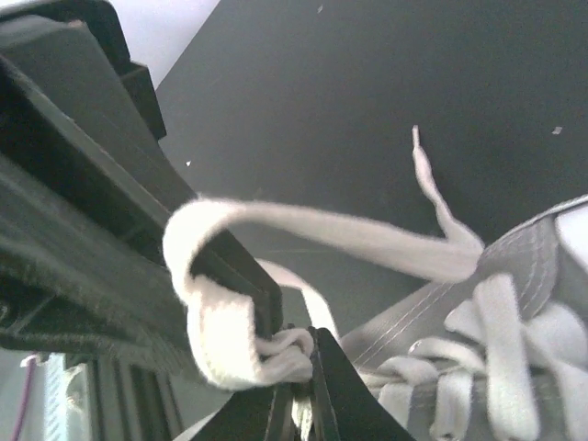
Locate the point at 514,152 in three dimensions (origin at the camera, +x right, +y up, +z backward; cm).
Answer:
(10.8, 3.4, -17.1)

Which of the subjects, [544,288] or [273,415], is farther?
[544,288]

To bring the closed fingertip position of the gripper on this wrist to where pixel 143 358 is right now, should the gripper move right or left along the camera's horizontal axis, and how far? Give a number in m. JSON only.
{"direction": "left", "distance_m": 0.033}

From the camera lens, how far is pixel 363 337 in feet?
0.453

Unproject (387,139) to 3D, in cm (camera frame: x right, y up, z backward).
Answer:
(6.1, 5.2, -22.5)

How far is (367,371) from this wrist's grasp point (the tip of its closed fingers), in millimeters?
38

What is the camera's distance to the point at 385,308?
18.1cm

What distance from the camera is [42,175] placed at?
7.5 centimetres

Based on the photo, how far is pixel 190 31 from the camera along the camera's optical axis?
1.912 ft

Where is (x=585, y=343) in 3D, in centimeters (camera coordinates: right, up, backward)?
(7.6, -3.1, -9.2)

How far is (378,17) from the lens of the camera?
0.281m

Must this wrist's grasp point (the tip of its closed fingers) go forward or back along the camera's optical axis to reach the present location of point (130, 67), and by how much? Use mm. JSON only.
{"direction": "forward", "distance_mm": 23}

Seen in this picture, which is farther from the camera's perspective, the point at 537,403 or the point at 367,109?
the point at 367,109

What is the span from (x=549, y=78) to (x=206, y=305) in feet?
0.662

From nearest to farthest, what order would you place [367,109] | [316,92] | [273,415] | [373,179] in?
[273,415]
[373,179]
[367,109]
[316,92]

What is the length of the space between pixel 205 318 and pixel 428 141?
185 millimetres

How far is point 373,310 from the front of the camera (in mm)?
184

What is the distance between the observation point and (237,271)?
6.5 cm

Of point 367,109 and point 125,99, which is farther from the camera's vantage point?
point 367,109

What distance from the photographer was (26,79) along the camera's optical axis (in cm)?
7.0

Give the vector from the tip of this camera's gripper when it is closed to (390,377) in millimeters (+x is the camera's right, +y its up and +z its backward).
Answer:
(28, -14, -12)

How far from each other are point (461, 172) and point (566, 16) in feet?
0.314

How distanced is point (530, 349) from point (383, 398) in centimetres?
4.2

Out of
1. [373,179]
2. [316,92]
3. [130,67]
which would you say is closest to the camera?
[130,67]

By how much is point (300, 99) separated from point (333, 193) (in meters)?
0.109

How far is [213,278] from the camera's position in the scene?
0.201 feet
